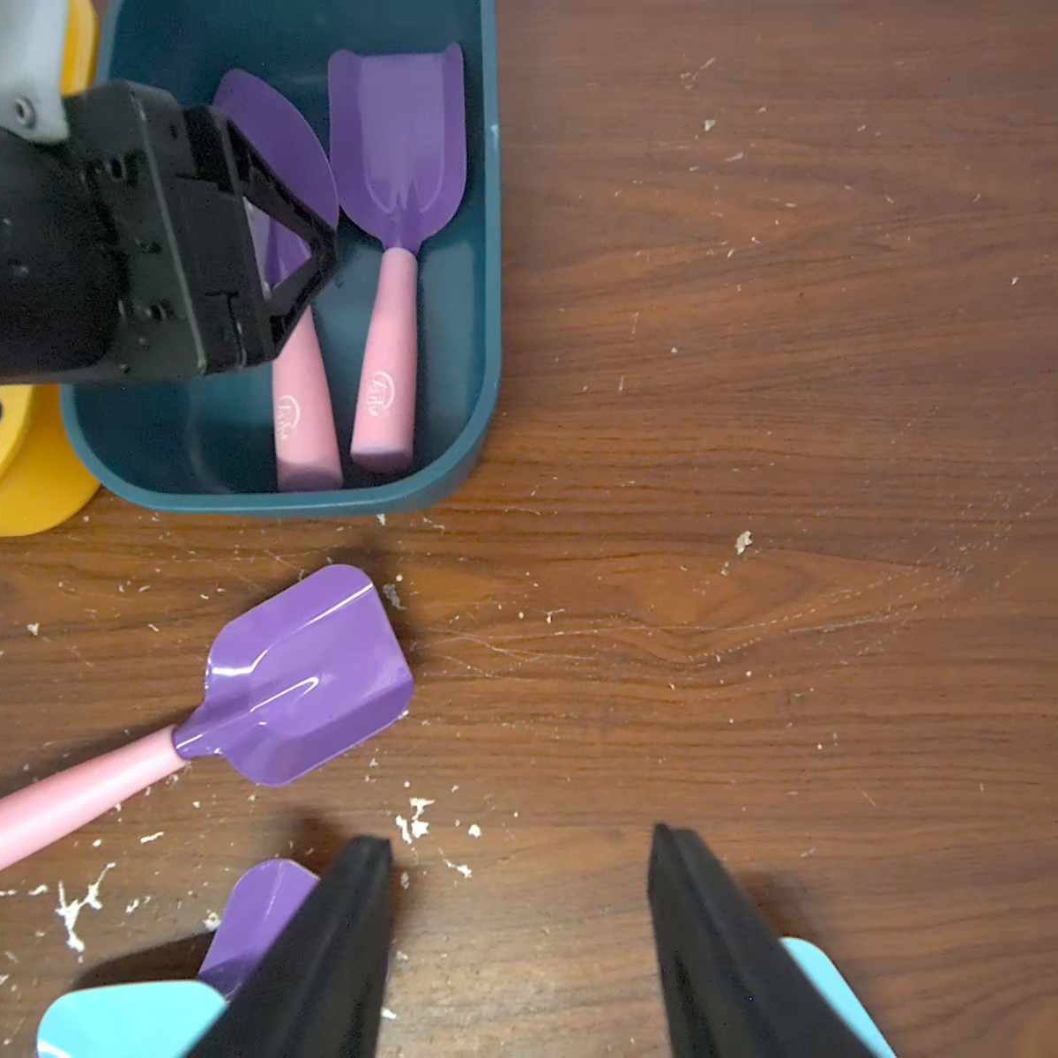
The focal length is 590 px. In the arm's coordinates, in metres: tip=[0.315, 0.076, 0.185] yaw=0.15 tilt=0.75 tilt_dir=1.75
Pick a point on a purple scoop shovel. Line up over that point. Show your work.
Purple scoop shovel: pixel (306, 681)
Spot straight below the gripper: (508, 775)
Gap right in the image ≈ -0.086 m
Gap up in the image ≈ 0.035 m
Image right, in the arm's axes = (cos(yaw), sin(yaw)) = (cos(0.15), sin(0.15)) = (0.989, 0.149)
Image up, in the arm's axes = (-sin(yaw), cos(yaw)) = (-0.149, 0.989)
Move = gap right × image right + gap up × image up = -0.086 × (0.989, 0.149) + 0.035 × (-0.149, 0.989) = (-0.090, 0.022) m
Target = tip + move = (0.315, 0.076) + (-0.090, 0.022) = (0.225, 0.098) m
Length of the move = √((-0.090)² + 0.022²) = 0.093 m
Lined up to begin with (within 0.02 m)? 0.093 ≥ 0.02, so no
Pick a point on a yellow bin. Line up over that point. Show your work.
Yellow bin: pixel (11, 482)
Spot straight below the gripper: (508, 775)
Gap right in the image ≈ -0.188 m
Gap up in the image ≈ 0.100 m
Image right, in the arm's axes = (cos(yaw), sin(yaw)) = (cos(0.15), sin(0.15)) = (0.989, 0.149)
Image up, in the arm's axes = (-sin(yaw), cos(yaw)) = (-0.149, 0.989)
Move = gap right × image right + gap up × image up = -0.188 × (0.989, 0.149) + 0.100 × (-0.149, 0.989) = (-0.201, 0.071) m
Target = tip + move = (0.315, 0.076) + (-0.201, 0.071) = (0.114, 0.147) m
Length of the move = √((-0.201)² + 0.071²) = 0.213 m
Lined up to begin with (within 0.02 m)? 0.213 ≥ 0.02, so no
